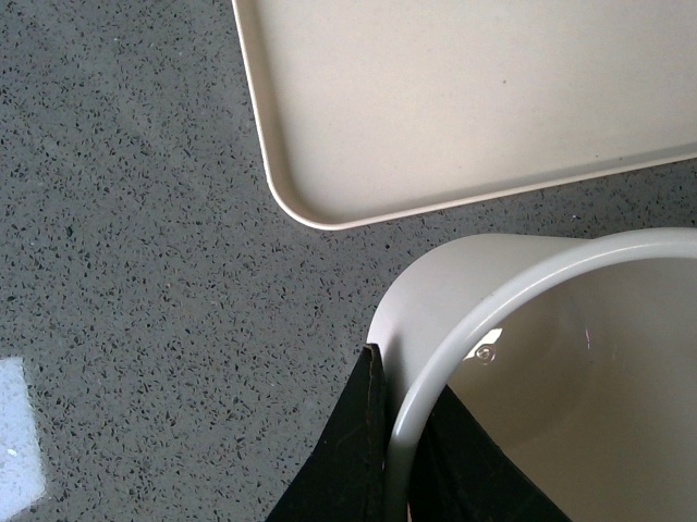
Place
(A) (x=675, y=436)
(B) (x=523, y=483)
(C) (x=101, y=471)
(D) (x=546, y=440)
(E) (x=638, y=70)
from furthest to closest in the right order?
(E) (x=638, y=70)
(C) (x=101, y=471)
(D) (x=546, y=440)
(A) (x=675, y=436)
(B) (x=523, y=483)

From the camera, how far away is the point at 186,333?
8.62 inches

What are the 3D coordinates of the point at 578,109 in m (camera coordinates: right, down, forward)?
(0.131, -0.090, 0.244)

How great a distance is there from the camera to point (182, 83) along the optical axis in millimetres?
239

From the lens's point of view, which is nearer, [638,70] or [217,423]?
[217,423]

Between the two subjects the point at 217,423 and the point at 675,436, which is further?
the point at 217,423

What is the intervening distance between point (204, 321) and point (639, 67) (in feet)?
0.929

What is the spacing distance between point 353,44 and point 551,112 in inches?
4.67

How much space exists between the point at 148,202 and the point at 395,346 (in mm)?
181

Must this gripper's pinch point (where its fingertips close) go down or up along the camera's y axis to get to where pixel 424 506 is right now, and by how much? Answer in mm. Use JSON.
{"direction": "down", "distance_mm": 17}

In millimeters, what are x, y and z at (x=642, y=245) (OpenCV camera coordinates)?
(44, -3, 65)

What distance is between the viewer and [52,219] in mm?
224

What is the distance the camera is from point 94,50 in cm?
24.0

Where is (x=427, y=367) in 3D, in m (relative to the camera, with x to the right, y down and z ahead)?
(0.013, 0.016, 0.070)

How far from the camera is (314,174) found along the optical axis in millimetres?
234

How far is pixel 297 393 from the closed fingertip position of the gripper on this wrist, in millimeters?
129

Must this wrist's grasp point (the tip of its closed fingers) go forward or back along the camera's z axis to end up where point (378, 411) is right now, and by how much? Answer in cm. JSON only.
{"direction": "back", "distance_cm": 2.8}

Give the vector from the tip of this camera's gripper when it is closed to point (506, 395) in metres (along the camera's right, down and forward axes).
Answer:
(0.053, 0.028, 0.067)

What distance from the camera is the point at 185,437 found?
0.212m

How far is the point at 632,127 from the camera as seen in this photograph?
0.801 feet

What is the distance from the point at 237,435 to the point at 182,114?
0.564ft

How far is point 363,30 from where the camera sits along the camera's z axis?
249 millimetres

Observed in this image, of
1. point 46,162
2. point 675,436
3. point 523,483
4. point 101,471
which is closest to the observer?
point 523,483

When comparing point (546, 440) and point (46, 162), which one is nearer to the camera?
point (546, 440)

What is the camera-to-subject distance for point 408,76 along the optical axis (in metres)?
0.244

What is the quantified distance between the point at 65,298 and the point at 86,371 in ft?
0.126

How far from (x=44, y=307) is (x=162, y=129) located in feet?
0.360
